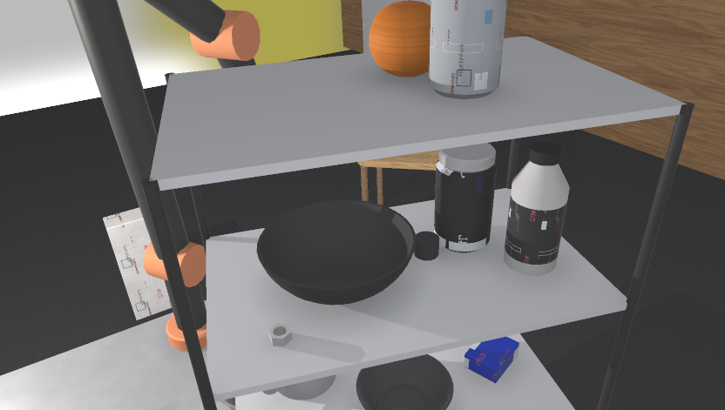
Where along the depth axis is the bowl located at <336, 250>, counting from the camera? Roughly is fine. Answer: 63 cm
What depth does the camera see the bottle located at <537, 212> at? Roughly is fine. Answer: 54 cm
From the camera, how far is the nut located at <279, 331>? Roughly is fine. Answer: 52 cm
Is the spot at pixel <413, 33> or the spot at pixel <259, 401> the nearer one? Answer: The spot at pixel <413, 33>
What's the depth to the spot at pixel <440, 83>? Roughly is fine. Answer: 46 cm
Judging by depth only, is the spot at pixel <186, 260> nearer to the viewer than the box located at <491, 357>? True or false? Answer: False
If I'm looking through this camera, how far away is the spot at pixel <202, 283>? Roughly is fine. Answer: 234 cm
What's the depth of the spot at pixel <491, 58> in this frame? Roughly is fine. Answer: 45 cm
